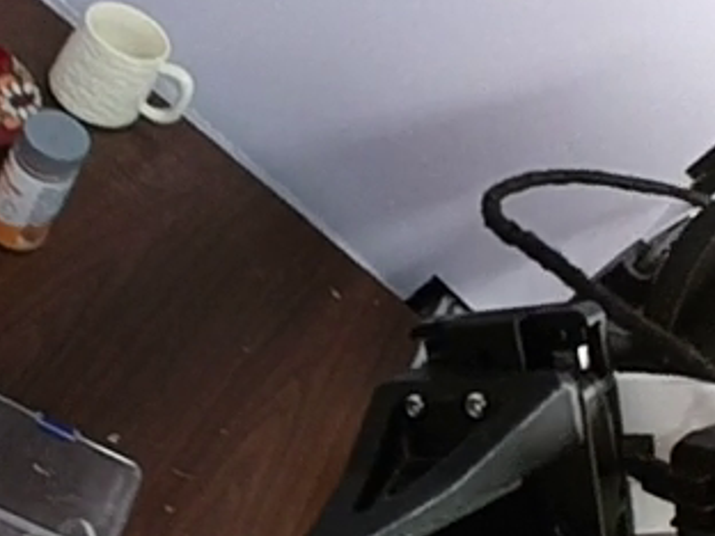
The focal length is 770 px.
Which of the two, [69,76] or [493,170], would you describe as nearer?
[69,76]

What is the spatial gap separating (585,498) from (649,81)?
0.592 m

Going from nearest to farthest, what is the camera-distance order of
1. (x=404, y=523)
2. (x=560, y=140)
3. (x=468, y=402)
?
(x=404, y=523) < (x=468, y=402) < (x=560, y=140)

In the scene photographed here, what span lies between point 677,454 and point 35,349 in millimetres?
467

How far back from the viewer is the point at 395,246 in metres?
0.873

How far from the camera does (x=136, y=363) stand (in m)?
0.574

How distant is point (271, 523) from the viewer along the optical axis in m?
0.558

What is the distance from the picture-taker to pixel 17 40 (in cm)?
72.0

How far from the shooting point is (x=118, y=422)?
53.2 cm

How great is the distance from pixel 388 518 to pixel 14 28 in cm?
73.8

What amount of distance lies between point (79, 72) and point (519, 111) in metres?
0.427

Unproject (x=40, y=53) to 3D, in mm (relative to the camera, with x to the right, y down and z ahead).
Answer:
(-322, -225, 728)

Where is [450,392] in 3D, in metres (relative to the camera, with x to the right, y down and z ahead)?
(0.026, 0.035, 0.216)

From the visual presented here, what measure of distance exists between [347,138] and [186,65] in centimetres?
20.5

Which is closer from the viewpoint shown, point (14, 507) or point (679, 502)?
point (679, 502)

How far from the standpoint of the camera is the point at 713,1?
0.640 metres

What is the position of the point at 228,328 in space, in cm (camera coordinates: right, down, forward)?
(-11.1, 5.2, 65.6)

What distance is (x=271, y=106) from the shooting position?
0.838 meters

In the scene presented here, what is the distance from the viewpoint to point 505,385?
0.669 ft

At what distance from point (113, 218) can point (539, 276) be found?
1.486ft

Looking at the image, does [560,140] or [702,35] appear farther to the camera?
[560,140]

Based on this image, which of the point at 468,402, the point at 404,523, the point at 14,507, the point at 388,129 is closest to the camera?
the point at 404,523

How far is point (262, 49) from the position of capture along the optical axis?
31.90 inches
